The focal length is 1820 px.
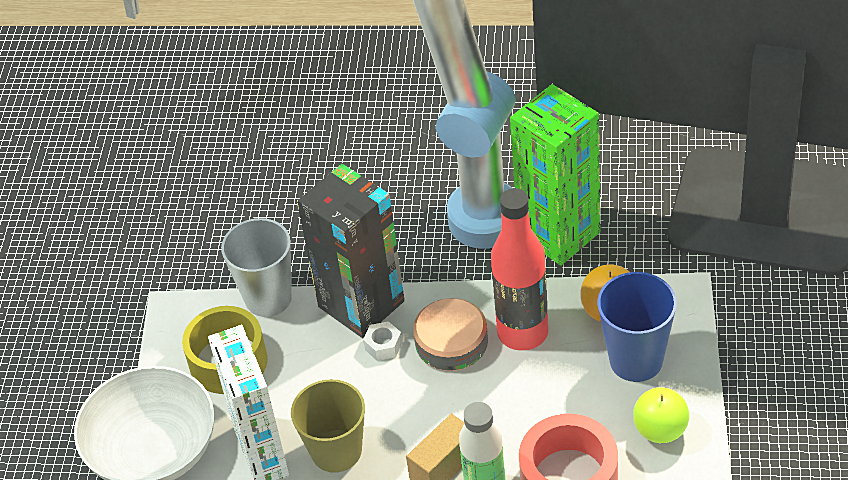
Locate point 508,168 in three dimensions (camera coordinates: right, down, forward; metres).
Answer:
(0.106, -0.090, 2.289)

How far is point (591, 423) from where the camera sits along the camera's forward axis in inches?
77.49

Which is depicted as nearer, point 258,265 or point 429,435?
point 429,435

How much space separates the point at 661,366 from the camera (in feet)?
6.766

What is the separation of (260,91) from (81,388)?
50.8 cm

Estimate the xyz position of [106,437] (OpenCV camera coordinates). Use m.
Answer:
(-0.359, 0.223, 2.052)

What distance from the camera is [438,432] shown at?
1.975 meters

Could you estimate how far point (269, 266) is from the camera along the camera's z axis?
2081 mm

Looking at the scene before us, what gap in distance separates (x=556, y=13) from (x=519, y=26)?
40.6 cm

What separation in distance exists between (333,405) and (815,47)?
0.659 m

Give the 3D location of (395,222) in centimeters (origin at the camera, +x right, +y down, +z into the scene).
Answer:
(-3.5, -2.2, 224.5)

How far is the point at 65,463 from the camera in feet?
6.732

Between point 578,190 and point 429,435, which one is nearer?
point 429,435

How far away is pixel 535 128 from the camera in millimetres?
2041

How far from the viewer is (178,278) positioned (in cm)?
221.5

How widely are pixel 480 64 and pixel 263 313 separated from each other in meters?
0.402

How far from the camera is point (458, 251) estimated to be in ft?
7.241

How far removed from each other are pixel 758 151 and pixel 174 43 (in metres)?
0.845

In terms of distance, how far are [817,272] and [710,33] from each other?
12.99 inches

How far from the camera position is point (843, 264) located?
83.99 inches
